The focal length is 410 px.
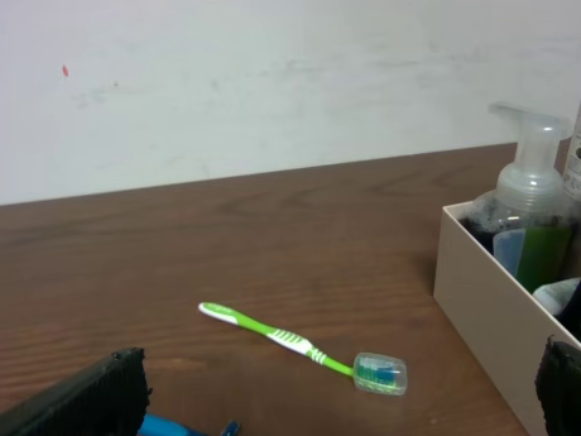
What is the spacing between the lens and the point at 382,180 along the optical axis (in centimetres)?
56.7

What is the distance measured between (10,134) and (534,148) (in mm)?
616

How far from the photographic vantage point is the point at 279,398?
0.935 feet

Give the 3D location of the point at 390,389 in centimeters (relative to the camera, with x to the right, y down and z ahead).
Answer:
(6.7, 11.5, 26.8)

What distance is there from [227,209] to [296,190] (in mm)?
96

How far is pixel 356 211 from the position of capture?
0.50 meters

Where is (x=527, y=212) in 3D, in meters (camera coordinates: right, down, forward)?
(0.158, -0.003, 0.258)

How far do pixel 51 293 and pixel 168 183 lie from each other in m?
0.24

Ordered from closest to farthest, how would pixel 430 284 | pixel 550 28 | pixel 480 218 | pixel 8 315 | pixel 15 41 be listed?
pixel 480 218
pixel 430 284
pixel 8 315
pixel 15 41
pixel 550 28

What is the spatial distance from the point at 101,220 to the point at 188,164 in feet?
0.46

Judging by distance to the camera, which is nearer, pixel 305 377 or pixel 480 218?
pixel 480 218

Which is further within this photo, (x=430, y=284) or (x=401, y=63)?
(x=401, y=63)

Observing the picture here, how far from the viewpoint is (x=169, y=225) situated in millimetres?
515

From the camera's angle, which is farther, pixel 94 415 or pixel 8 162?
pixel 8 162

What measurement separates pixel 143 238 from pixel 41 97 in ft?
0.77

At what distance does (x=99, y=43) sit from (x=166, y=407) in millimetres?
440

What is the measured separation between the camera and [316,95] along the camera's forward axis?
57.7 centimetres

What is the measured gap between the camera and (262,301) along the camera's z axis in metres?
0.37

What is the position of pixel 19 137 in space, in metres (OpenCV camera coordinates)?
(-0.353, -0.106, 0.575)

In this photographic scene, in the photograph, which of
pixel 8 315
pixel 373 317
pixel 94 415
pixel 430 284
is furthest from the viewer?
pixel 8 315

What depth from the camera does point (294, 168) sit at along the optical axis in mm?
630

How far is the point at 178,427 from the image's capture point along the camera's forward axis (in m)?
0.26

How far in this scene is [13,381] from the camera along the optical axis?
12.98 inches
